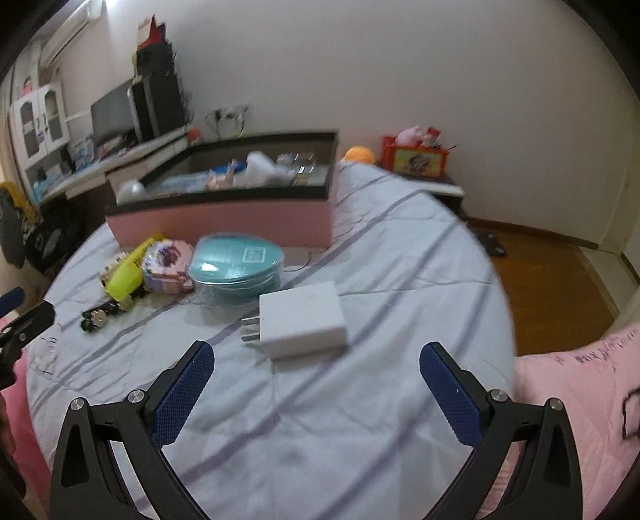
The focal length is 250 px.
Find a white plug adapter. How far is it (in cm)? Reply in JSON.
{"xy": [300, 318], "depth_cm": 13.9}
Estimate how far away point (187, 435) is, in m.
0.10
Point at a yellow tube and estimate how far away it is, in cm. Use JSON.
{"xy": [126, 272], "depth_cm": 16.5}
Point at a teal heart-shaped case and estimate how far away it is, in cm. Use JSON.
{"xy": [236, 264], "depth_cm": 16.7}
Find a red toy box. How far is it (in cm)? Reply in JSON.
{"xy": [413, 160], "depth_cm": 106.5}
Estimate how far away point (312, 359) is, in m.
0.14
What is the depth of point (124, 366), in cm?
13.2
